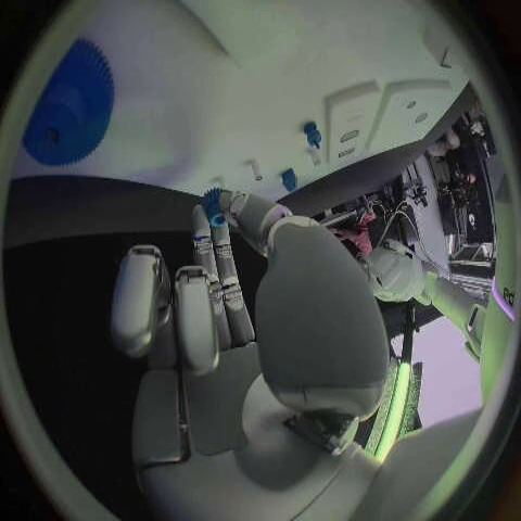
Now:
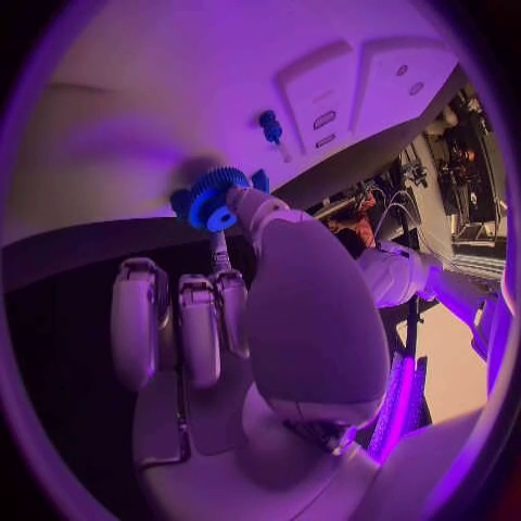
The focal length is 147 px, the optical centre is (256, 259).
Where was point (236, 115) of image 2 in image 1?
[291, 119]
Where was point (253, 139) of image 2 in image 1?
[294, 142]
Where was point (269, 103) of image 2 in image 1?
[313, 117]
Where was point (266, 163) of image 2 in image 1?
[298, 163]
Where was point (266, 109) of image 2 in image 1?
[309, 121]
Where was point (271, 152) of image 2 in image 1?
[305, 155]
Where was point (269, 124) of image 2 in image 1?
[312, 132]
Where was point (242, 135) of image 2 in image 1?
[289, 136]
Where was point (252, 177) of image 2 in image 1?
[282, 174]
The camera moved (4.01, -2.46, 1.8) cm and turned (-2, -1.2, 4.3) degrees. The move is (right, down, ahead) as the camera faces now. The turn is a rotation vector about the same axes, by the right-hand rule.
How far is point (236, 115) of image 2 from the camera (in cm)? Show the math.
Match in image 1: (291, 119)
Lens distortion: too large to triangulate
Estimated depth ≈ 8.4 cm
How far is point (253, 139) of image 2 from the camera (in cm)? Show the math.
Match in image 1: (294, 142)
Lens distortion: too large to triangulate
Estimated depth ≈ 11.4 cm
